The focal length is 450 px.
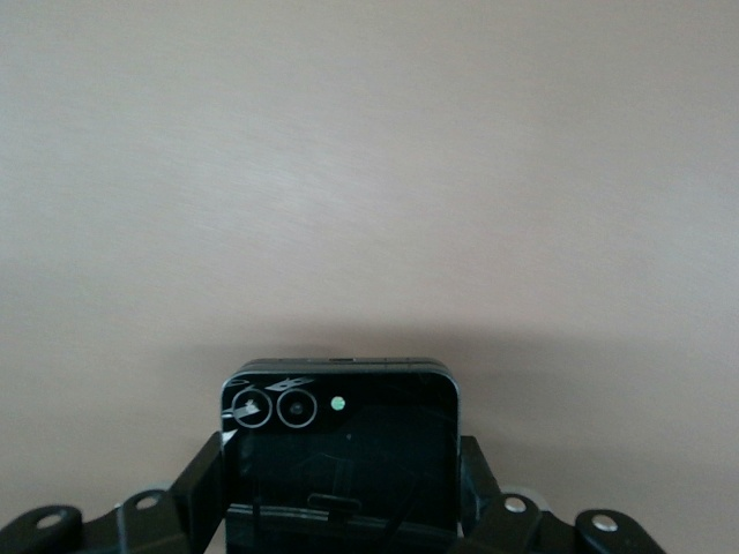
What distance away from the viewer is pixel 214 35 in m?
0.18

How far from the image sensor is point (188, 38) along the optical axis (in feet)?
0.60

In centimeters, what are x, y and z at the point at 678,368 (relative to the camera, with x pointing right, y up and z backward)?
(13.3, -3.8, -19.2)

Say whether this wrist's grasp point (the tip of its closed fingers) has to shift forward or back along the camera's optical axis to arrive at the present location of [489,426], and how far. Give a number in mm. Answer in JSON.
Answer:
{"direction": "forward", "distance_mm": 29}

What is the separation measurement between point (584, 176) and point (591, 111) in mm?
27

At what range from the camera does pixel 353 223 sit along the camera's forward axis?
0.620 feet

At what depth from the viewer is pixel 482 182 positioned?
18.8cm

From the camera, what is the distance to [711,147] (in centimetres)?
18.8

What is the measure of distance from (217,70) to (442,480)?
0.584ft

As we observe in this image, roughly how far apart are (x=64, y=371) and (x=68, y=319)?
0.02 meters

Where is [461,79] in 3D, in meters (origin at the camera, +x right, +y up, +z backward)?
(0.037, 0.085, -0.186)

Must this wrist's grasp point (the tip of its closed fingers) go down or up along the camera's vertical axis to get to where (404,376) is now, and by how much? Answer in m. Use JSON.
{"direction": "up", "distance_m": 0.034}

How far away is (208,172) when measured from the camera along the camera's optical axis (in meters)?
0.19

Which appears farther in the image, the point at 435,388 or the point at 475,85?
the point at 475,85

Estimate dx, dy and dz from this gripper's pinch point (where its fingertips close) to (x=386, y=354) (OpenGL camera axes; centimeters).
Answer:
(1.6, 3.1, -2.8)

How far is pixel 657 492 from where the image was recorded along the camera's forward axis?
0.640 feet

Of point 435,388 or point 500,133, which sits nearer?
point 435,388

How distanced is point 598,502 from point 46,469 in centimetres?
24.1

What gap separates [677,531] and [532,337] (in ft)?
0.35

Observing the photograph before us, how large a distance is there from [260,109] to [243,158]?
0.072ft

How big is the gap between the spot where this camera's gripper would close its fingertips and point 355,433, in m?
0.04

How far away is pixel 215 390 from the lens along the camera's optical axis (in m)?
0.19

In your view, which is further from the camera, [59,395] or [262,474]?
[59,395]

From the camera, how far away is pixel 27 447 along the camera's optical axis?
0.19 metres

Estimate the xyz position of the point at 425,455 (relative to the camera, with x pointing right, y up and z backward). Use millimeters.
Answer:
(16, -51, -132)
